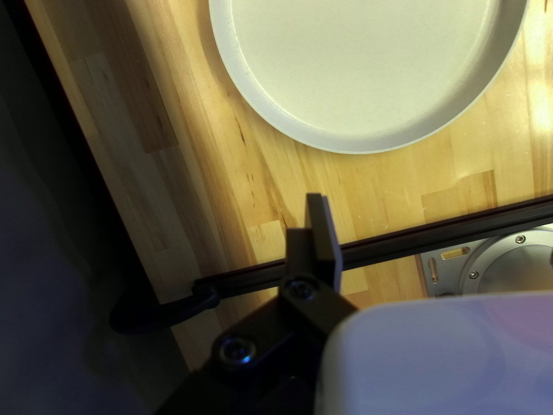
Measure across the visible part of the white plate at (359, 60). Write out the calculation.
Actual size ≈ 22.5 cm
Edge pixels: (227, 71), (498, 71)
Apparent size = 498 − 227 = 271 px
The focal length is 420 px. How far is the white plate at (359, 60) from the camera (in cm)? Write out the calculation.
Depth = focal length × actual size / apparent size = 420 × 22.5 / 271 = 34.9 cm
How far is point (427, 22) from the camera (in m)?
0.35
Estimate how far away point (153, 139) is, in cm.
39.4
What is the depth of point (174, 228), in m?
0.43
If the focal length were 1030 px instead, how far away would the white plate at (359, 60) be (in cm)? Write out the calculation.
Depth = focal length × actual size / apparent size = 1030 × 22.5 / 271 = 85.5 cm
